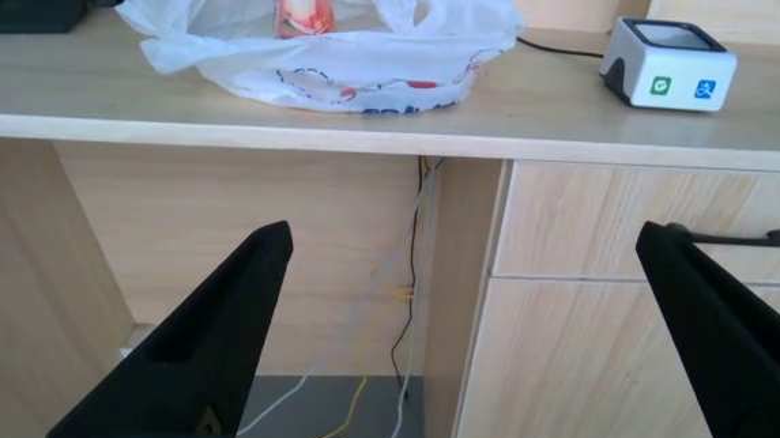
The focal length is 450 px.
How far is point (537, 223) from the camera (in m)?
0.42
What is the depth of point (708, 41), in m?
0.45
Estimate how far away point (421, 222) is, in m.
0.94
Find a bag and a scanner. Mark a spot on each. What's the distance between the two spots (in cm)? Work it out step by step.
Bag: at (340, 68), depth ≈ 36.4 cm
Scanner: at (670, 61), depth ≈ 42.6 cm
Difference in the image plane ≈ 30.7 cm
Depth difference = 42.6 - 36.4 = 6.2 cm
Distance = √(difference in the image plane² + depth difference²) = √(30.7² + 6.2²) = 31.3 cm
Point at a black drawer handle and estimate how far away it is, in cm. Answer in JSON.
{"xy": [737, 238], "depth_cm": 42.7}
